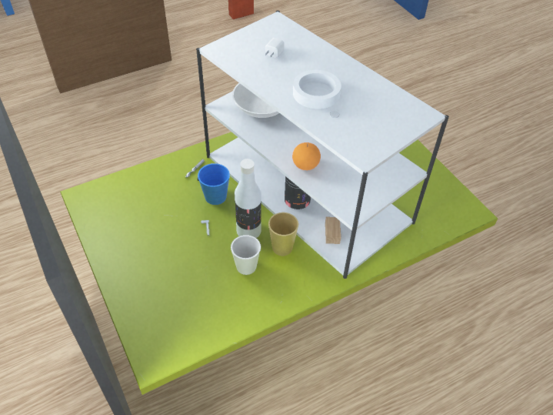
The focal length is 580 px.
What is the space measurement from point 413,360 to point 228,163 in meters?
0.88

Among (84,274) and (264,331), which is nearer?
(264,331)

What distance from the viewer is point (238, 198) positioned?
1.30 m

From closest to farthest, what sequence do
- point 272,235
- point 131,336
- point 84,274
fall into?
point 131,336
point 272,235
point 84,274

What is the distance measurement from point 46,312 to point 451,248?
1.44 metres

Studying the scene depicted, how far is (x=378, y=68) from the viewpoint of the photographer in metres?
2.84

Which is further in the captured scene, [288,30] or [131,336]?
[288,30]

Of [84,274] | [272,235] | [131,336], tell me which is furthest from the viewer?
[84,274]

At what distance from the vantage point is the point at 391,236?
55.40 inches

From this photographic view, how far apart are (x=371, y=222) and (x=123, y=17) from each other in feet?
5.57

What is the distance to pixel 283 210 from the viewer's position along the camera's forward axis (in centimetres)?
145.3

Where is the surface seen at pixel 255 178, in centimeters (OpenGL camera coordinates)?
(-5.4, 7.6, -152.2)

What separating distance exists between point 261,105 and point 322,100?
0.30 meters

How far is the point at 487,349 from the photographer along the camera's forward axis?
189.0 centimetres

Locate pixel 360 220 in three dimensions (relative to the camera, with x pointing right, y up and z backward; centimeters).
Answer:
(17.5, -2.7, -122.1)

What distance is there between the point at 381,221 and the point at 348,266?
0.20 m

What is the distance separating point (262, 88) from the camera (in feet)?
4.04

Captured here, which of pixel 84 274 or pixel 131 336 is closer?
pixel 131 336

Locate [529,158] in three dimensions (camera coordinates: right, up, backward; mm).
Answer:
(1064, 207, -2463)

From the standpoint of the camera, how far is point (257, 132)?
1.39 m

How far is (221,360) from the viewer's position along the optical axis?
1.85 meters

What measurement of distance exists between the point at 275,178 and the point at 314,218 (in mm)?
165

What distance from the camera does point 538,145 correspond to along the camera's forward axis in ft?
8.24
